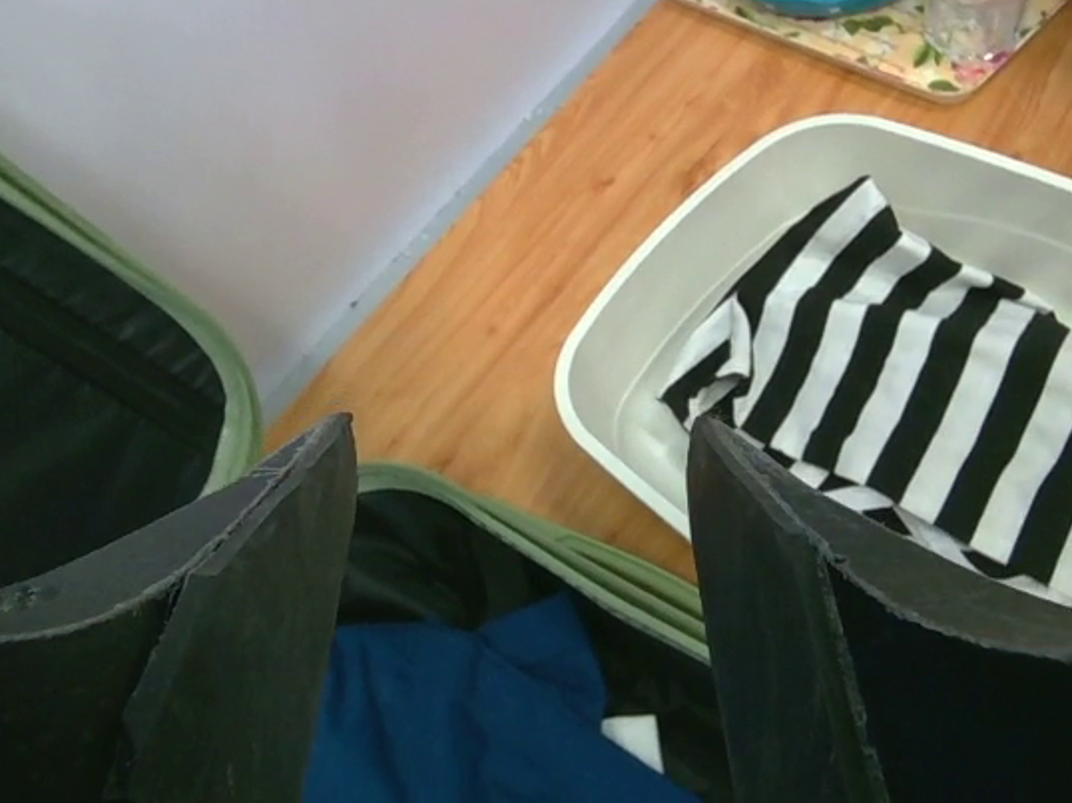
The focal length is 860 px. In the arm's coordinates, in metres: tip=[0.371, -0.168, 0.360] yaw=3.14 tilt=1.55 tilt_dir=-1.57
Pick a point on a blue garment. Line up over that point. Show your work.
Blue garment: pixel (461, 712)
Going straight down, the gripper lands at: (757, 790)
Gap right in the picture ≈ -0.122 m
Gap up in the picture ≈ 0.028 m
Picture right, in the arm's axes = (cos(yaw), sin(yaw)) = (cos(3.14), sin(3.14)) = (-1.000, 0.002)
Picture up, in the arm's axes = (-sin(yaw), cos(yaw)) = (-0.002, -1.000)
Move = gap right × picture right + gap up × picture up = -0.122 × (-1.000, 0.002) + 0.028 × (-0.002, -1.000) = (0.122, -0.028) m
New position = tip + move = (0.371, -0.168) + (0.122, -0.028) = (0.493, -0.196) m
Length of the move = √(0.122² + (-0.028)²) = 0.125 m
Already lined up (within 0.02 m)? 0.125 ≥ 0.02, so no
